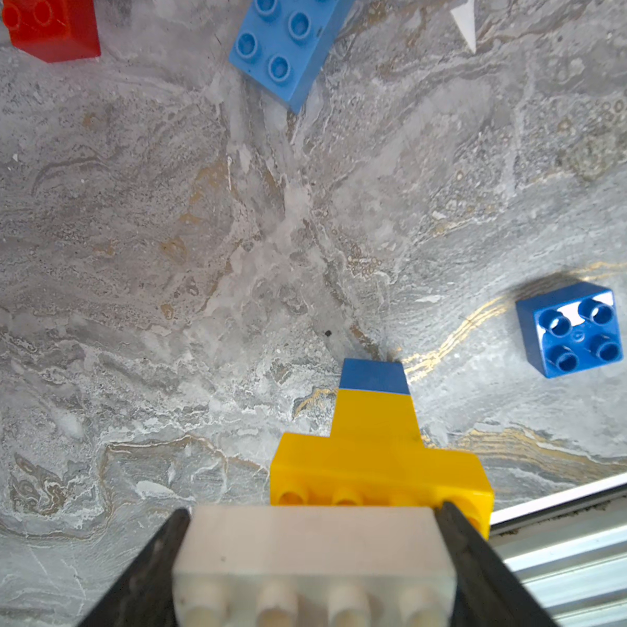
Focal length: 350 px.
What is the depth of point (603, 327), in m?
0.154
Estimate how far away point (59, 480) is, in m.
0.249
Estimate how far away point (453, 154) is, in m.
0.163
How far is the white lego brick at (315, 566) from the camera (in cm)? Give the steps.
True span ≈ 5.5 cm
Edges: (173, 566), (452, 566)
Span in the image = 452 - 173 = 279 px
Distance from the camera = focal length * true span / span in the image = 350 * 5.5 / 279 = 6.9 cm
